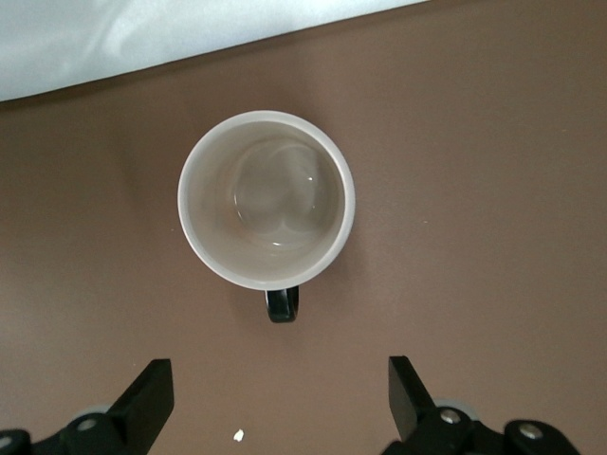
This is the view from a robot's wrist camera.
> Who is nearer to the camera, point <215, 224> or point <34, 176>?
point <215, 224>
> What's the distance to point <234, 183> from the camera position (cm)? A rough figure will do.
28
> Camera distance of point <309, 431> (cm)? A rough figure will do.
31
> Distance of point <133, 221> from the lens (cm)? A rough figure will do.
29
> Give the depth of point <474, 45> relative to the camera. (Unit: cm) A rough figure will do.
26
